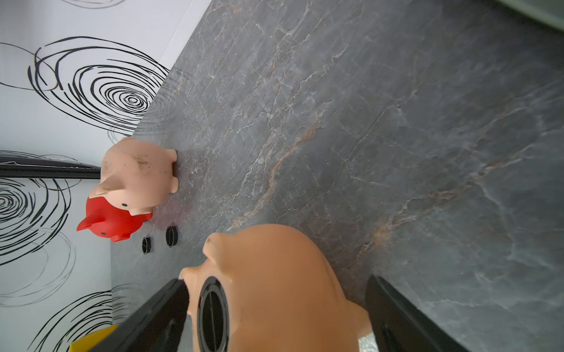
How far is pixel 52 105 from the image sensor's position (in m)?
0.483

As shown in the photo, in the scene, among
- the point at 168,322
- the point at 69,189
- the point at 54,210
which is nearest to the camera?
the point at 168,322

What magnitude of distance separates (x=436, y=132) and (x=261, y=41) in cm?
20.2

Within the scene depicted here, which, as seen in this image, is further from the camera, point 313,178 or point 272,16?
point 272,16

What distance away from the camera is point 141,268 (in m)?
0.467

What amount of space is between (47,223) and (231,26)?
839mm

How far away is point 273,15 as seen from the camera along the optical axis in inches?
8.76

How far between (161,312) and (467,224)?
6.25 inches

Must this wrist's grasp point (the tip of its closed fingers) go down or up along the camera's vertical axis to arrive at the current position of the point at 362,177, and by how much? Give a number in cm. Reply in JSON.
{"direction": "up", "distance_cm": 5.0}

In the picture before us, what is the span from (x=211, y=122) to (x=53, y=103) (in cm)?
48.6

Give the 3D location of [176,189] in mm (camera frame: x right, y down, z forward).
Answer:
(-181, 24, 357)

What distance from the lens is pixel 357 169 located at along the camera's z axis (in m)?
0.156

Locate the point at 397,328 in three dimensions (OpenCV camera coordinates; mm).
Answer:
(40, 47, 65)

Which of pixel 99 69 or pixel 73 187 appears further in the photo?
pixel 73 187

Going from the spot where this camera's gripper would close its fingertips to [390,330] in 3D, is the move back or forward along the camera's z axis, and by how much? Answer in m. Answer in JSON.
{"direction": "back", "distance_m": 0.025}

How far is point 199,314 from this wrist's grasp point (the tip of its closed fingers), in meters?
0.039

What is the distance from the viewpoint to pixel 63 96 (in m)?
0.465

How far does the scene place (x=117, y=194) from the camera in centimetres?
29.2

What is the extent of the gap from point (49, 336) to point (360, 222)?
92.4cm

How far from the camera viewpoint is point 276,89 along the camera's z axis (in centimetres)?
21.5

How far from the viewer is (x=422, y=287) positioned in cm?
12.7

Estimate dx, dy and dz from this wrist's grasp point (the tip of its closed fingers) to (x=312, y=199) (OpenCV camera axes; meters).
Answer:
(0.028, -0.031, 0.087)

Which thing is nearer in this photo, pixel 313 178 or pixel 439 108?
pixel 439 108

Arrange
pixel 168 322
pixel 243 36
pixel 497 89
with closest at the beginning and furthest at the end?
pixel 168 322, pixel 497 89, pixel 243 36

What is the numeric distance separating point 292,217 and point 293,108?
101mm

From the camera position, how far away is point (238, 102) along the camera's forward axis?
256 mm

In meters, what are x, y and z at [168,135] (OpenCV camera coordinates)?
(-0.215, -0.075, 0.394)
